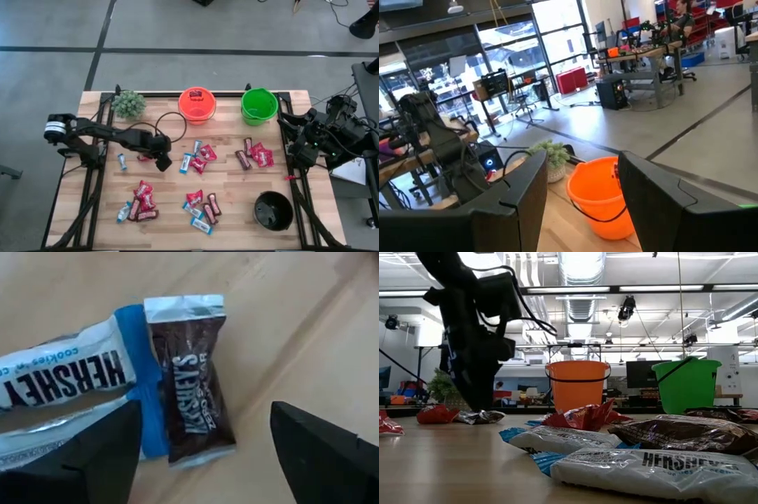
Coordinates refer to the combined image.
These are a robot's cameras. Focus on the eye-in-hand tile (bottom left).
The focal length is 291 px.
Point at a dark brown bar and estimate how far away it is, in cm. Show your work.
Pixel: (190, 392)
Edge pixels: (183, 296), (196, 465)
Size in pixels = √((196 - 183)² + (465 - 296)²) = 169 px
Actual size ≈ 7.3 cm
Distance = focal length · actual size / size in pixels = 291 · 7.3 / 169 = 12.6 cm
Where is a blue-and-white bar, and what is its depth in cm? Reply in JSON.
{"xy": [39, 382], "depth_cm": 11.0}
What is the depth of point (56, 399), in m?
0.115
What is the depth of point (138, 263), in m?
0.121
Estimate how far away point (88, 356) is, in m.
0.111
